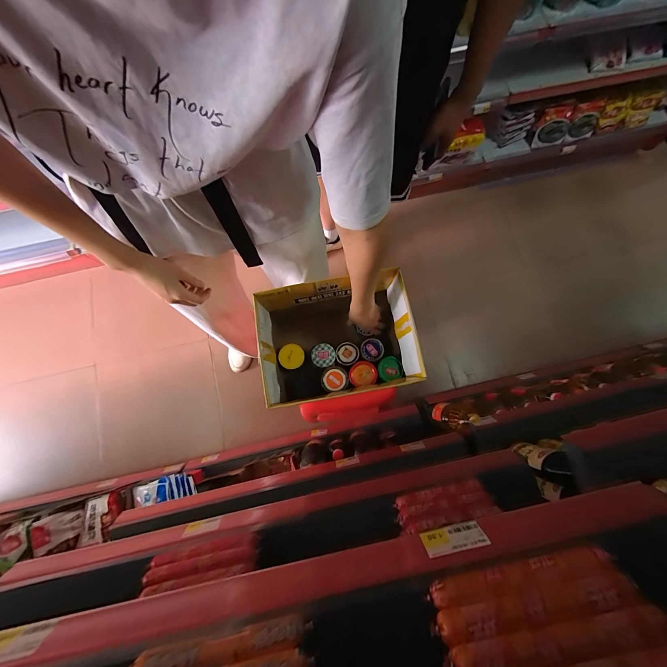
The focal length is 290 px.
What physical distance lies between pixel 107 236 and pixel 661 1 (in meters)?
1.70

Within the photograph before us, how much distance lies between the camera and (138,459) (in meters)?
1.13

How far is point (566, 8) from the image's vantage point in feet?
2.82

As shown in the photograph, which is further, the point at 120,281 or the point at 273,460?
the point at 120,281

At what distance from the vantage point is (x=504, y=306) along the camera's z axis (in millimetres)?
1502

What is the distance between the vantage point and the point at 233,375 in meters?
1.24

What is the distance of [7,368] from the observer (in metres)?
1.52

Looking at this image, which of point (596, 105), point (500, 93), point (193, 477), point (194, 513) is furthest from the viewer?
point (596, 105)

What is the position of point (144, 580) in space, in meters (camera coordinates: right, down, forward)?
(-0.273, 0.357, 0.422)

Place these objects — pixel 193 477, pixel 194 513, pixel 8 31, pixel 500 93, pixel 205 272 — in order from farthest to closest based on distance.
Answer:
pixel 500 93
pixel 193 477
pixel 194 513
pixel 205 272
pixel 8 31

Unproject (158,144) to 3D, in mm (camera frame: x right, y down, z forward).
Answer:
(-166, -179, 276)

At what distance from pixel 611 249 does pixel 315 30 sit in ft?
6.17

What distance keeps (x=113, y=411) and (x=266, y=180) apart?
1217 millimetres

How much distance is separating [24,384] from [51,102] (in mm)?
1914

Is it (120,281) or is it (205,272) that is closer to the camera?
(205,272)

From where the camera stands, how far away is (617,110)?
1192 mm

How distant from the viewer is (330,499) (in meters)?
0.69

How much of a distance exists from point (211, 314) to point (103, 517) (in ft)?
2.56

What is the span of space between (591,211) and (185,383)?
213.7cm

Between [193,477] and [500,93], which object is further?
[500,93]

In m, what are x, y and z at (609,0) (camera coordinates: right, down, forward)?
(0.822, -0.991, 0.870)

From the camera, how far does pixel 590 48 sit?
1.01 metres

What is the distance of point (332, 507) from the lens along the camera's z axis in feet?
2.21
